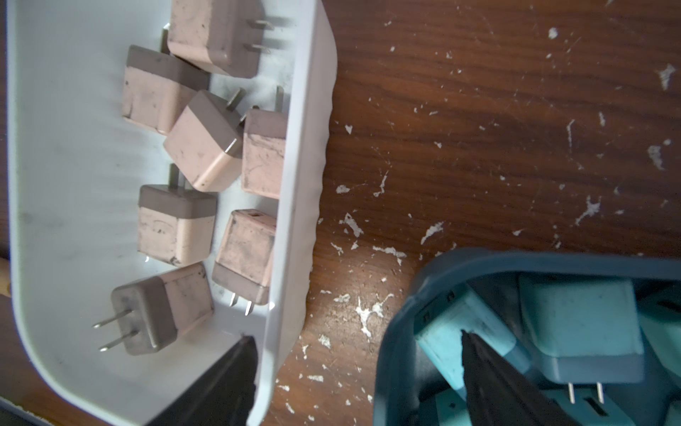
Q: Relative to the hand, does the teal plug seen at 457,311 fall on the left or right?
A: right
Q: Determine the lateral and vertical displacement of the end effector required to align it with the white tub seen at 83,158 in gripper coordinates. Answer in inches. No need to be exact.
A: left: 7, up: 2
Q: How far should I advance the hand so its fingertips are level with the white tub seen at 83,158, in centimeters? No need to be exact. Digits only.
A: 9
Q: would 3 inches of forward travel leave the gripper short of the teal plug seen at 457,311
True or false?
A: False
